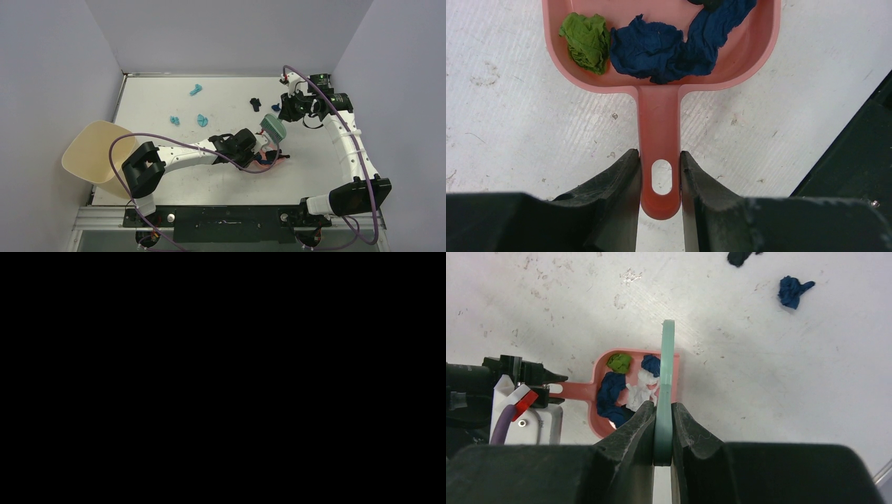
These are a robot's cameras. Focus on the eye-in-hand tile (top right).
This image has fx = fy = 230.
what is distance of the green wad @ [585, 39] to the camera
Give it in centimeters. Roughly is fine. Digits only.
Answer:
14
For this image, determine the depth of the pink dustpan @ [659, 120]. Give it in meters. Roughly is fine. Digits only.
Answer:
0.14
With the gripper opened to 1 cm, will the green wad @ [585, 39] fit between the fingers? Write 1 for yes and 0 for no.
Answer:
0
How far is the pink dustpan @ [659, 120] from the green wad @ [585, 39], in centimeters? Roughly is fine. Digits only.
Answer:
7
